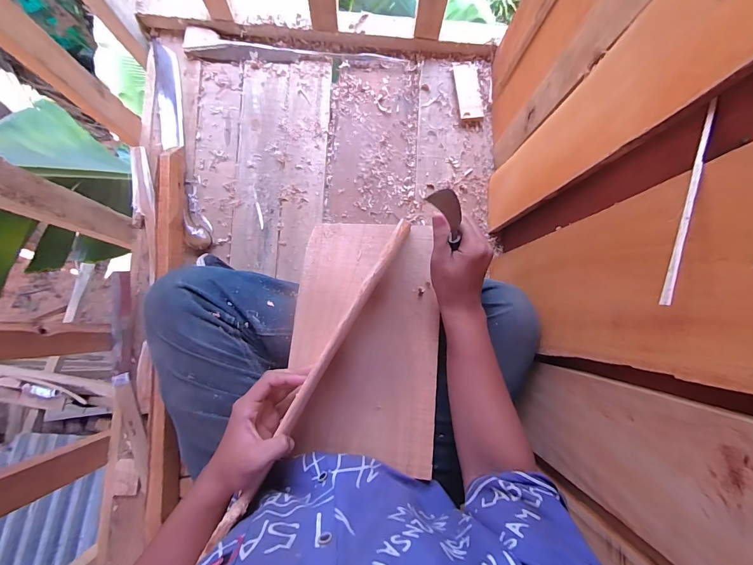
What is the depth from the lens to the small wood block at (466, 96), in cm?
73.3
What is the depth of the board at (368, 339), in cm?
48.4
